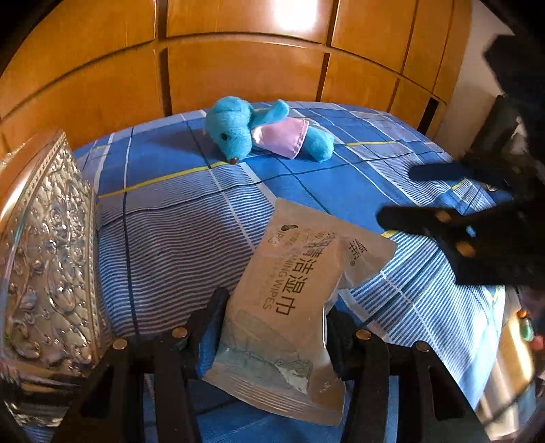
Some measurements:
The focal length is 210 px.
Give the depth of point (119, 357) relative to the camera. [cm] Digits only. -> 5.3
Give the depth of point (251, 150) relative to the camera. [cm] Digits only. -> 24.2
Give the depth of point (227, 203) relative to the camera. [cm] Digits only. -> 17.8
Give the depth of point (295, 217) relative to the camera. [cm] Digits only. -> 13.7
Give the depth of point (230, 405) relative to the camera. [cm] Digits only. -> 8.1
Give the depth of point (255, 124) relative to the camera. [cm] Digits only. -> 20.0
